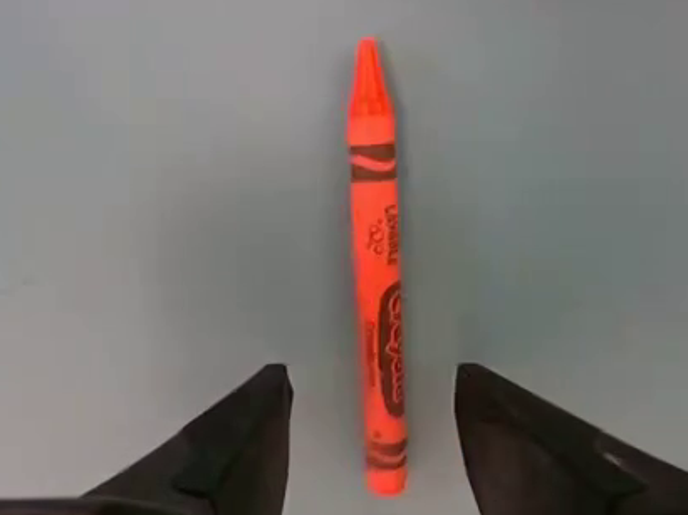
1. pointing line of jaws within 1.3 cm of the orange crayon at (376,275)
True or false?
false
